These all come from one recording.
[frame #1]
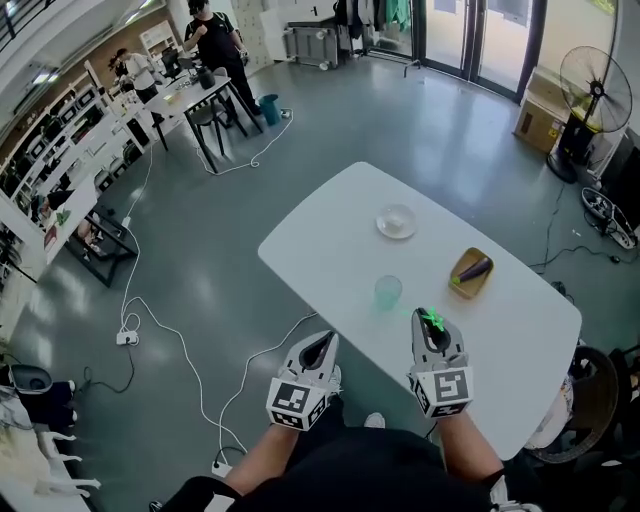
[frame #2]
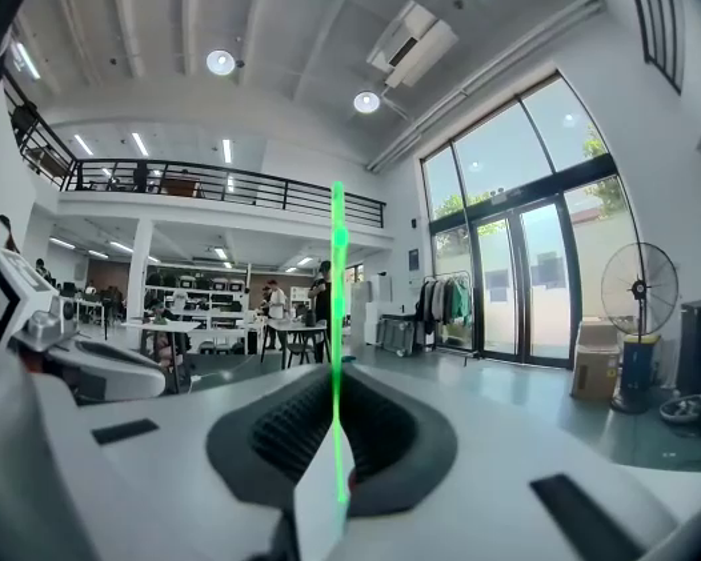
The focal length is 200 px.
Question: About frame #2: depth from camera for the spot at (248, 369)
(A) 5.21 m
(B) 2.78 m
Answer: B

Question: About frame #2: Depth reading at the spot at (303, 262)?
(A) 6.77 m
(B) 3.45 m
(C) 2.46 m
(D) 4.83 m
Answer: A

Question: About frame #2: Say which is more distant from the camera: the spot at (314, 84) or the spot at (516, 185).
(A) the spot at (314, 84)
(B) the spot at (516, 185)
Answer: A

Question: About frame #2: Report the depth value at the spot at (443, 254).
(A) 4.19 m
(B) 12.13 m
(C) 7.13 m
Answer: A

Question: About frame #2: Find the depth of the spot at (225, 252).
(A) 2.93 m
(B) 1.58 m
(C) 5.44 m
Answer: C

